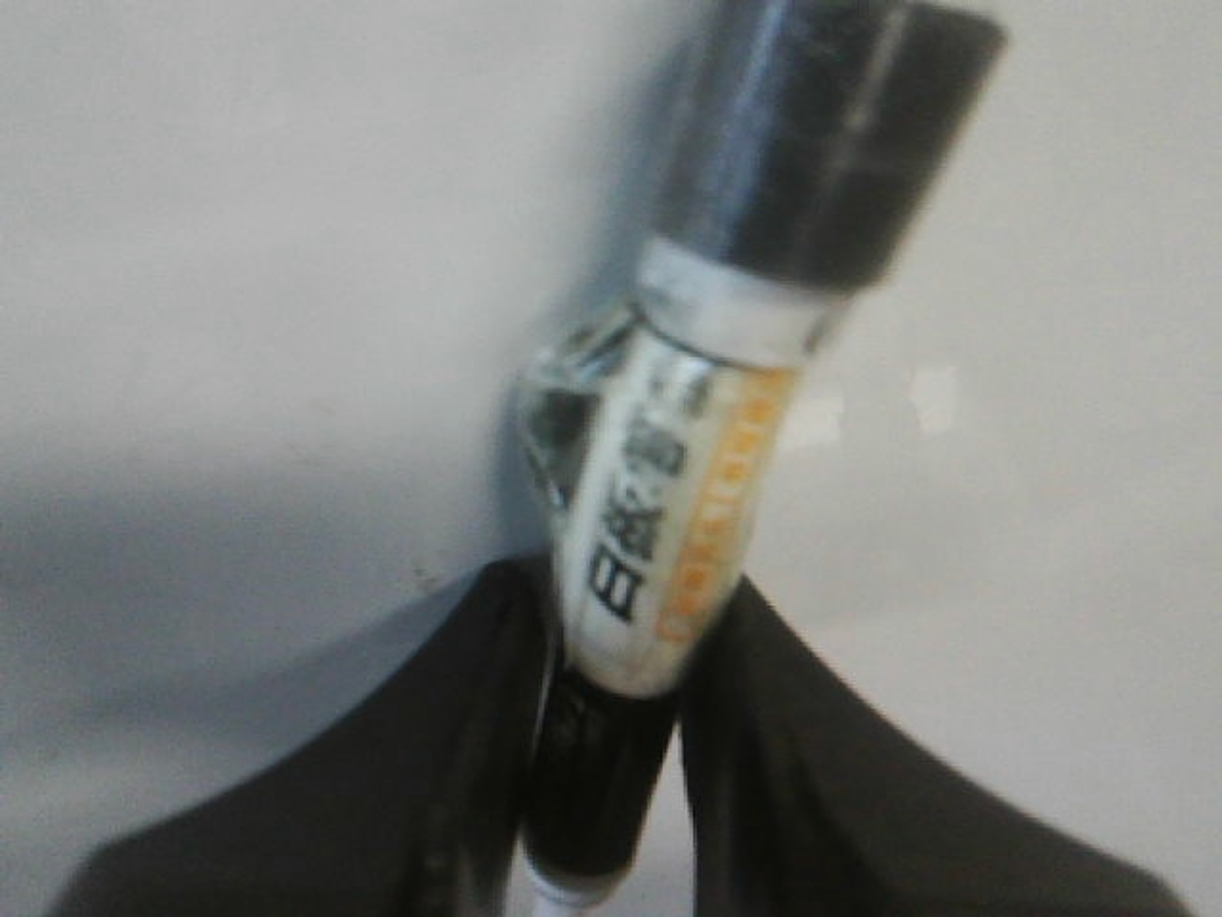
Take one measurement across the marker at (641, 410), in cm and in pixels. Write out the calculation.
Real size ≈ 2.7 cm
Edges: (535, 363), (765, 467)
Apparent size = √((765 - 535)² + (467 - 363)²) = 252 px
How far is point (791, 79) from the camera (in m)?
0.081
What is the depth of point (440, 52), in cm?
8.6
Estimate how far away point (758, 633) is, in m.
0.095
